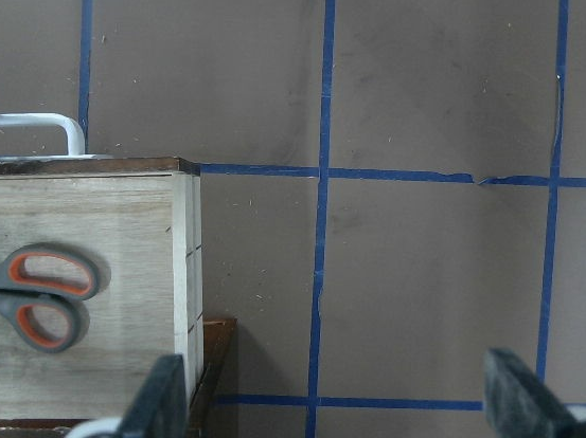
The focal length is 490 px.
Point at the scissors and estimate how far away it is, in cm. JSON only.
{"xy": [3, 289], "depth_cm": 36.7}
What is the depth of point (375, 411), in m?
0.51
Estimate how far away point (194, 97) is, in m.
0.49
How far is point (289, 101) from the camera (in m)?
0.50
